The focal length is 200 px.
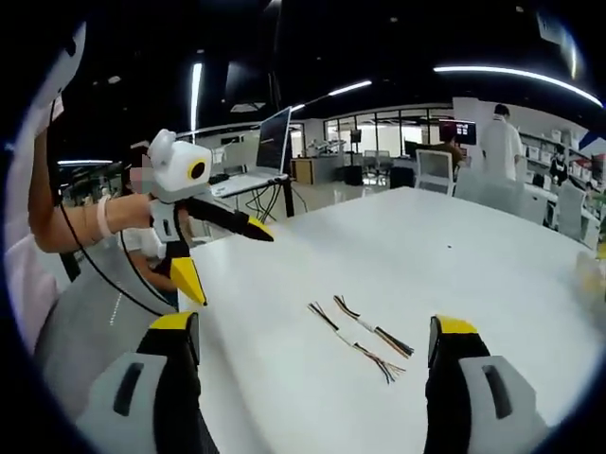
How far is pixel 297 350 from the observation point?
0.231m

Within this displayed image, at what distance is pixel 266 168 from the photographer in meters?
0.756

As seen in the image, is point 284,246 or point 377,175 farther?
point 377,175

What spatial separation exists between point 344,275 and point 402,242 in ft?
0.681

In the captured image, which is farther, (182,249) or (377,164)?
(377,164)

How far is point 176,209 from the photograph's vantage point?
20.2 cm

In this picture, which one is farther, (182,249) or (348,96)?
(348,96)

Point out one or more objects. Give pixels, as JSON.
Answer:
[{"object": "leafy green potted plant", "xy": [592, 270]}]

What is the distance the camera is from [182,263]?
0.581ft

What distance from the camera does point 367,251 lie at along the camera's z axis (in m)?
0.459

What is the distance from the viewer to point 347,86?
3847 millimetres

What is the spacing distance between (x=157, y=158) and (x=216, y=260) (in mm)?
351

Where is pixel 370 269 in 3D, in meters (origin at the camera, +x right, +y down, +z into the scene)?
(0.123, 0.078, 0.392)

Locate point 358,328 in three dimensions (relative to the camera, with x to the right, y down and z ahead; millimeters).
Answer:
(68, 140, 256)

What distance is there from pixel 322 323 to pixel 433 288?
0.211 metres

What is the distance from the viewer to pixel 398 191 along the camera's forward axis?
39.67 inches

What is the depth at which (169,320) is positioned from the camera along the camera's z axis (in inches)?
3.11

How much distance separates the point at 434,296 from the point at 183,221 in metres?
0.401
